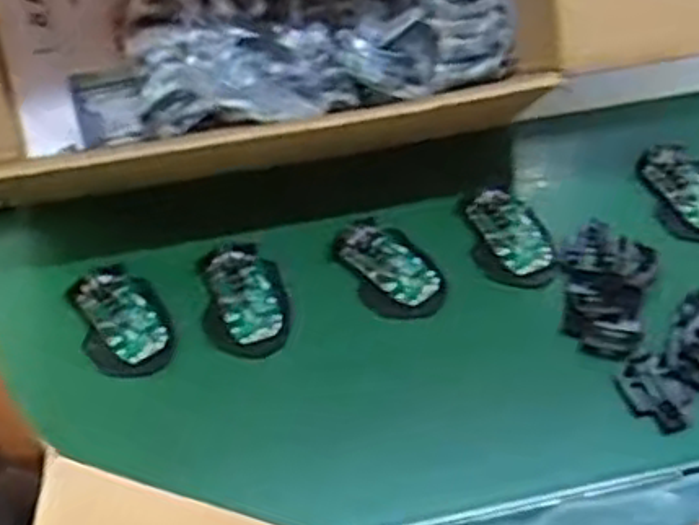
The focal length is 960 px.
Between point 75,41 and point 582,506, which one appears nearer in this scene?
point 582,506

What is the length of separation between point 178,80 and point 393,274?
0.26 m

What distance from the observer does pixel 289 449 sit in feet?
2.54

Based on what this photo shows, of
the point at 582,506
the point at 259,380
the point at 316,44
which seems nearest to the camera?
the point at 582,506

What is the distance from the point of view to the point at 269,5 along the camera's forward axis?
3.031 ft

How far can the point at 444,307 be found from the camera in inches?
32.58

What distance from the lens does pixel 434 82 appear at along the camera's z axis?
0.91 m

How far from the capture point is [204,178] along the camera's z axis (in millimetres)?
929

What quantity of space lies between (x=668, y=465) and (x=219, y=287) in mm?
398

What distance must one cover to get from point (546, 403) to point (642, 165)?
0.27 meters

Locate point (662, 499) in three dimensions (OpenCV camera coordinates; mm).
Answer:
(236, 179, 716)

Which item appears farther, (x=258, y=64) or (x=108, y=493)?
(x=258, y=64)

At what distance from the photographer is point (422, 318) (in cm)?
82.6

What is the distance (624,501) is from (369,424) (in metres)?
0.21

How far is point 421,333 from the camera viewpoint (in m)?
0.82

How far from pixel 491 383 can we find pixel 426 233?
0.498 feet

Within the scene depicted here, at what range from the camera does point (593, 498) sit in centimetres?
72.1

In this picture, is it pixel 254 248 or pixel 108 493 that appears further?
pixel 254 248

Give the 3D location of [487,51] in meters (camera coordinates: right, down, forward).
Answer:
(0.132, -0.201, 0.910)

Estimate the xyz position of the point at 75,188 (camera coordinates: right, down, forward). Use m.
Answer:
(-0.257, -0.070, 0.913)

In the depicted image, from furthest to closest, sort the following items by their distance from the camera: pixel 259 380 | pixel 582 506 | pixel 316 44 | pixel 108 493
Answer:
1. pixel 316 44
2. pixel 259 380
3. pixel 582 506
4. pixel 108 493

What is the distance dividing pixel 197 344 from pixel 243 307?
0.05 meters

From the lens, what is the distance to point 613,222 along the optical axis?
33.58 inches
